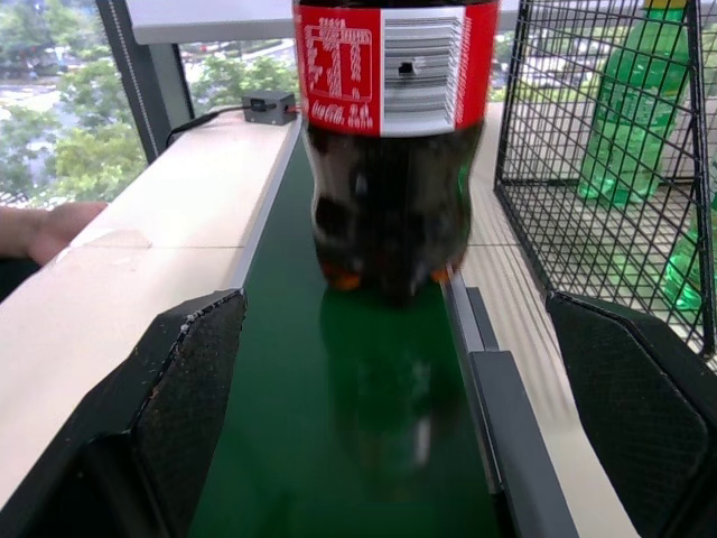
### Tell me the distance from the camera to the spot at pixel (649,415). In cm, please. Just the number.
7

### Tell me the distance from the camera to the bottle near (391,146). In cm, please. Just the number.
14

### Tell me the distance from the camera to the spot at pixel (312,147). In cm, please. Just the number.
16

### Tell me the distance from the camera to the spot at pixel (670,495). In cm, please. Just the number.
6

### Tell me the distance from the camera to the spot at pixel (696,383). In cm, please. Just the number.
6

